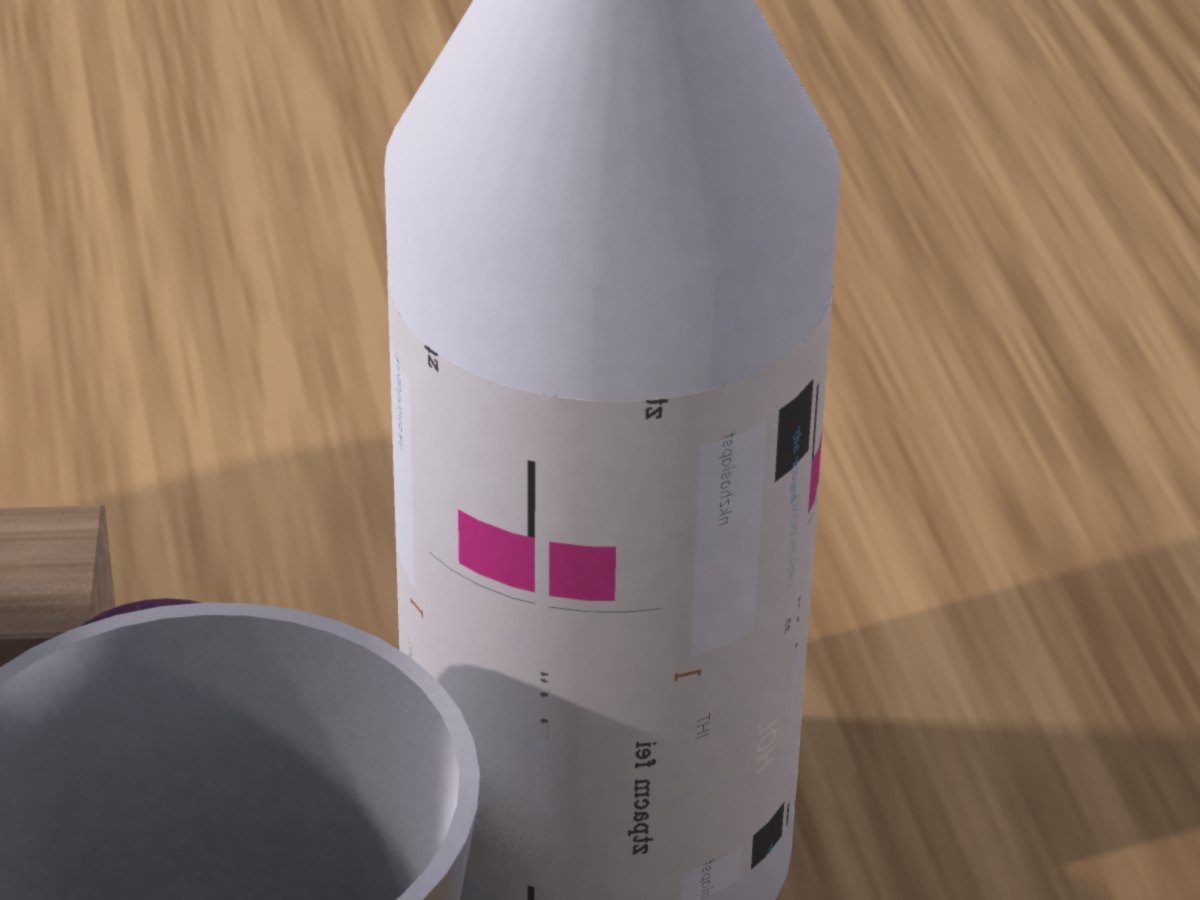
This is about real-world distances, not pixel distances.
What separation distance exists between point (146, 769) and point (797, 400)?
11.8 cm

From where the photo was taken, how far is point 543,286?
44.5 cm

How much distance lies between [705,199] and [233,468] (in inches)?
8.80

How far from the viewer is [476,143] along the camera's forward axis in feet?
1.470

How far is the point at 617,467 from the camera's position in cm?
46.3

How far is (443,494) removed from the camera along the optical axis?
48.0 centimetres

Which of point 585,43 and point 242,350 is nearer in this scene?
point 585,43

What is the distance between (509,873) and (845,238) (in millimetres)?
244

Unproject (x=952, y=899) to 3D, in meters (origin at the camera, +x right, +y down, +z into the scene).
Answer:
(0.063, 0.080, 0.546)

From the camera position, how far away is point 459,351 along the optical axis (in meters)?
0.461

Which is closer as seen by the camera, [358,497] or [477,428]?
[477,428]

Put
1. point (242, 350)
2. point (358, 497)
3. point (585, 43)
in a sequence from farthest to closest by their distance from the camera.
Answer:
point (242, 350) → point (358, 497) → point (585, 43)

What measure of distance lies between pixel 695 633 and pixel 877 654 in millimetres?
120

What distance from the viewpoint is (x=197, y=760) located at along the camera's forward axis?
48.8 cm

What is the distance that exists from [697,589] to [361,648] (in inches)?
2.11

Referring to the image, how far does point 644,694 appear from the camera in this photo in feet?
1.612

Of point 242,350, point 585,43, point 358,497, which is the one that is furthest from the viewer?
point 242,350

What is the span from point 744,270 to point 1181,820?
171 mm

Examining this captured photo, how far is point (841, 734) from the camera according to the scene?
1.905 ft

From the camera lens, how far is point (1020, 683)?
59.3cm

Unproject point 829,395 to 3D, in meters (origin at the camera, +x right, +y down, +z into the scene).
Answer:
(0.050, -0.012, 0.668)

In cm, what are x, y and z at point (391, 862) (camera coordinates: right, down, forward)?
(-3.3, 6.5, 48.2)

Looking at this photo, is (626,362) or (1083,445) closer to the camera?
(626,362)
